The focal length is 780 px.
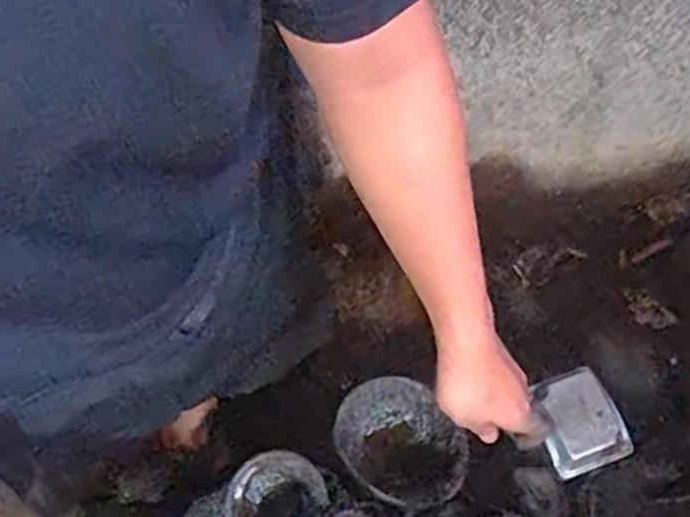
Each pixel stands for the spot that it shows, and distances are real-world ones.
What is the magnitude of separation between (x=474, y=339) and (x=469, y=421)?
0.08 meters

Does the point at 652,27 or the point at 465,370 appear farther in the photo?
the point at 652,27

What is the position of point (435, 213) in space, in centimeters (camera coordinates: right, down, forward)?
(5.6, -2.8, 48.4)

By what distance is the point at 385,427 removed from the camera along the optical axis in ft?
2.48

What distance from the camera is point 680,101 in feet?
4.13

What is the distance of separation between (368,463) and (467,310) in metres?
0.28

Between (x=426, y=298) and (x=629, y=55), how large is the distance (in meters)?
0.77

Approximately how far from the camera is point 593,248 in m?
1.56

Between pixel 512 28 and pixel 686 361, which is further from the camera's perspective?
pixel 686 361

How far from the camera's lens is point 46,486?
27.41 inches

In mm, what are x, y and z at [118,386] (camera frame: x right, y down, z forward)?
(-221, 125, 753)

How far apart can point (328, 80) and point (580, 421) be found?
417 mm

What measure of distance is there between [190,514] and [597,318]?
3.513ft

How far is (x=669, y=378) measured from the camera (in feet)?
4.95

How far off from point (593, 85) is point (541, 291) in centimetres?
50.0

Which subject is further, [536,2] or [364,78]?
[536,2]

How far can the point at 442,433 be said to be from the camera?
0.73 meters

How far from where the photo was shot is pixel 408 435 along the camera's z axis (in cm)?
74.6

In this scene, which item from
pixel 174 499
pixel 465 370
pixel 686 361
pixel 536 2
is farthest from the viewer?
pixel 686 361

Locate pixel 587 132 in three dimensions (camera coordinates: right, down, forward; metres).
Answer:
(0.411, -0.214, 1.325)

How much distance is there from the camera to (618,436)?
0.69 metres

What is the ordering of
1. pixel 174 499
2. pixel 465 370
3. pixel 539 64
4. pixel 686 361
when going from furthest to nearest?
pixel 686 361, pixel 539 64, pixel 174 499, pixel 465 370

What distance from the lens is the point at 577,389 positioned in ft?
2.33
